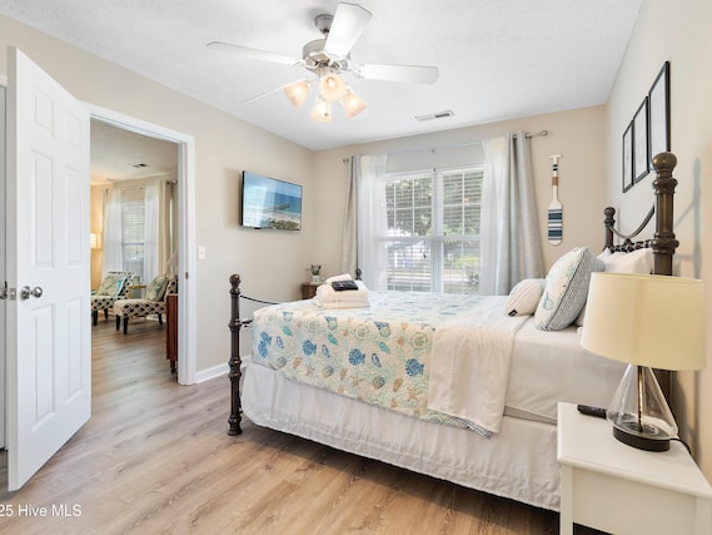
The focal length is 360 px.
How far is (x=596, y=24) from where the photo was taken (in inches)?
84.9

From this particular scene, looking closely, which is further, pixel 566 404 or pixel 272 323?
pixel 272 323

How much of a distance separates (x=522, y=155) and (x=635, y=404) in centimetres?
307

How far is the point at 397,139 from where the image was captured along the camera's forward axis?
4.35 meters

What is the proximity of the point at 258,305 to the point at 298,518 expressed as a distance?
8.62 ft

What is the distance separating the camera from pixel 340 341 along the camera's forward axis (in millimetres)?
1994

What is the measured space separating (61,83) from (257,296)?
2.37 metres

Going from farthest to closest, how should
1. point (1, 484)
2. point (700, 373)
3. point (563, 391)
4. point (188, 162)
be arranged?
point (188, 162) > point (1, 484) > point (563, 391) > point (700, 373)

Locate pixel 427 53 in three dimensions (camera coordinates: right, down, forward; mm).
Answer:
(497, -1484, 2502)

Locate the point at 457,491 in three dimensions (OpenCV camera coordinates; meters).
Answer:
(0.51, 1.13, 1.82)

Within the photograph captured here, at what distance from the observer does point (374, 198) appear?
4463 mm

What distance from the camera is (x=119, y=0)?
2038 mm

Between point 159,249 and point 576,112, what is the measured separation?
646 cm

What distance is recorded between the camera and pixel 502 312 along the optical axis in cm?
216

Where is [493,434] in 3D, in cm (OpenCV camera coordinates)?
(61, 73, 158)

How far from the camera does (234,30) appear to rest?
7.51 ft

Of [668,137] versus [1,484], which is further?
[1,484]

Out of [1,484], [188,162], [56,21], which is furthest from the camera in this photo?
[188,162]

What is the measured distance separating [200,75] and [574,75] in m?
2.93

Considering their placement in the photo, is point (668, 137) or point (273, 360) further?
point (273, 360)

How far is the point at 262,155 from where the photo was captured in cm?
407

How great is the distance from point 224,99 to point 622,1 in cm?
300

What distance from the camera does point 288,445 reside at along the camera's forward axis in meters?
2.29
